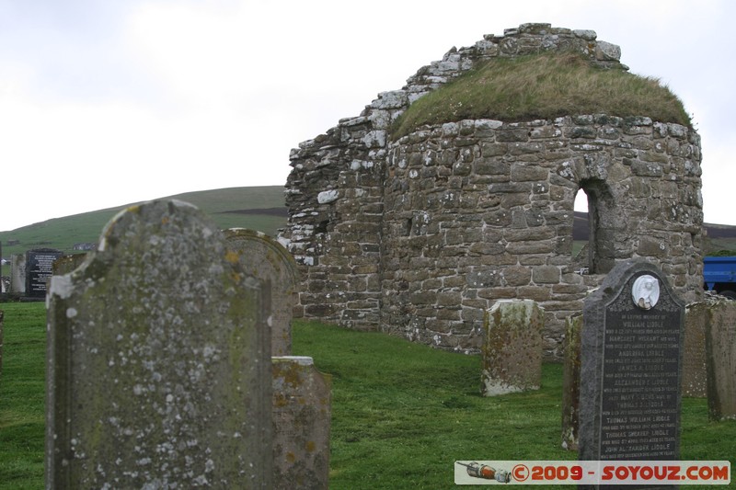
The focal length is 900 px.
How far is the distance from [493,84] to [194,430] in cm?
1257

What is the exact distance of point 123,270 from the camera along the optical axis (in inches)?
140

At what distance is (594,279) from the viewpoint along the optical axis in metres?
14.4

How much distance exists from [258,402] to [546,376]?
9850mm

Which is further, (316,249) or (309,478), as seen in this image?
(316,249)

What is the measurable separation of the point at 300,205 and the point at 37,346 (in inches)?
256

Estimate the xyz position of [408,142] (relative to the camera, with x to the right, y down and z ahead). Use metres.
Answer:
(0.72, -1.81, 15.91)

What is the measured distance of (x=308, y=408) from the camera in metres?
6.16

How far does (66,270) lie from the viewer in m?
9.99

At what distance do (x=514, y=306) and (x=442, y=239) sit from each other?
4.07 meters

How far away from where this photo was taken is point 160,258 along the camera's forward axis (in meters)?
3.60

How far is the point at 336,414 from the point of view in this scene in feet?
32.6

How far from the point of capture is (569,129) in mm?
14352

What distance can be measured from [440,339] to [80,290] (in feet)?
39.1

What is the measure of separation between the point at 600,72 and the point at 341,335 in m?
6.47

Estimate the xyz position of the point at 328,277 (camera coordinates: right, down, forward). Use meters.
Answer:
(-0.76, 0.63, 17.45)

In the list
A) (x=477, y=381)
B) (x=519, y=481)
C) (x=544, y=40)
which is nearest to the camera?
(x=519, y=481)

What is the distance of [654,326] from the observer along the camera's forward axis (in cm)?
658

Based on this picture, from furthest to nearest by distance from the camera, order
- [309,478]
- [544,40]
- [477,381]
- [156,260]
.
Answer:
[544,40], [477,381], [309,478], [156,260]

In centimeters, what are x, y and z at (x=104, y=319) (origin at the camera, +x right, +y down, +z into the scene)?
(-103, 29, 352)

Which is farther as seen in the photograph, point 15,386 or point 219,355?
point 15,386

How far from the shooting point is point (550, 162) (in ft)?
47.0

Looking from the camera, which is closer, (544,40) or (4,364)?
(4,364)
